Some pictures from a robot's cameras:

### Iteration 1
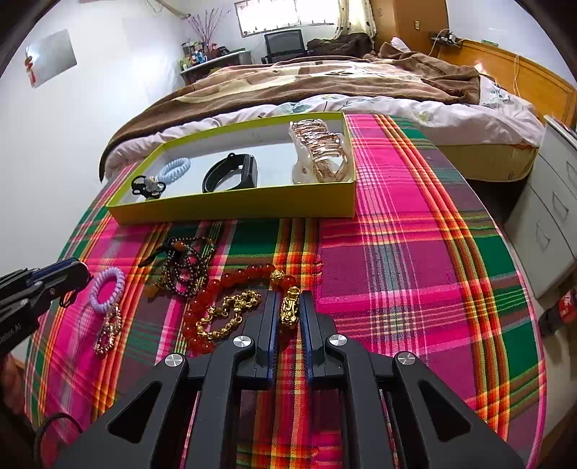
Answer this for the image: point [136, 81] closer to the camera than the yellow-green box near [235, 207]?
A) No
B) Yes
A)
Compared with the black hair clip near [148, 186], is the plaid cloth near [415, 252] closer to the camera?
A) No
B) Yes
B)

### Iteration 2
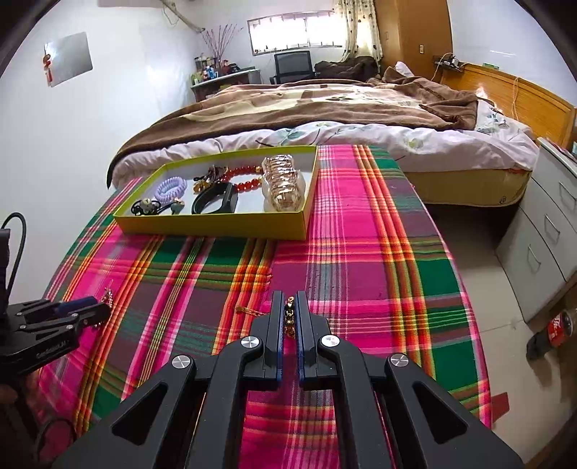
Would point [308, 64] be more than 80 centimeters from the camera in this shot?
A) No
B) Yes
B)
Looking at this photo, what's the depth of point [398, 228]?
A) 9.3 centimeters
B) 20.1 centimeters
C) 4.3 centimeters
B)
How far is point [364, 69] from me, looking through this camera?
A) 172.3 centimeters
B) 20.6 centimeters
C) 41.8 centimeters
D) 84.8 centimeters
A)
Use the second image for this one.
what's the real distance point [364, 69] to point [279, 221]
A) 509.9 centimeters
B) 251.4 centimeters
B)
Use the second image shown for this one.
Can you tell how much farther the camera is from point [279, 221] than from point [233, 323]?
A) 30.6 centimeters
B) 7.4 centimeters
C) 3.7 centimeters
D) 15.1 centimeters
C)

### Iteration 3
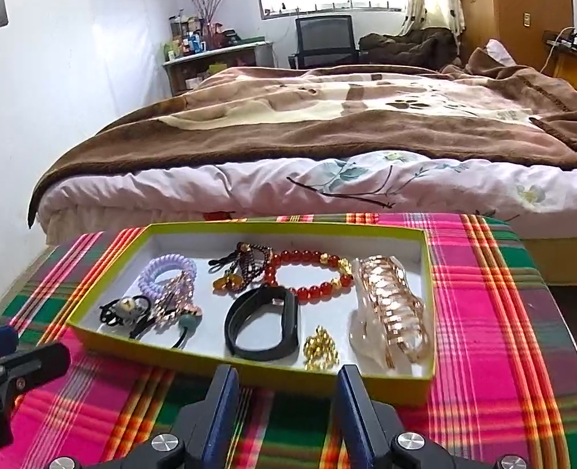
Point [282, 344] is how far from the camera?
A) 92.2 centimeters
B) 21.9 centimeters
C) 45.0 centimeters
B)
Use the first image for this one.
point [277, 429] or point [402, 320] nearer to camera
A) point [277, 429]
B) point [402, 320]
A)
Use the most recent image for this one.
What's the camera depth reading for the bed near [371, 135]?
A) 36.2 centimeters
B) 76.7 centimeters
B)
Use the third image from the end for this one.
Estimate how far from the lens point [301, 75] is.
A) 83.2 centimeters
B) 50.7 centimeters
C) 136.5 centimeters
A)
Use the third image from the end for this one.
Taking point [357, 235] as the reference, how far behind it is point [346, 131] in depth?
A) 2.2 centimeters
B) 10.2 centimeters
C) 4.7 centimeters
C)
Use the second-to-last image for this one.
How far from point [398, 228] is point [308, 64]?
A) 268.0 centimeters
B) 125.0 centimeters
A)
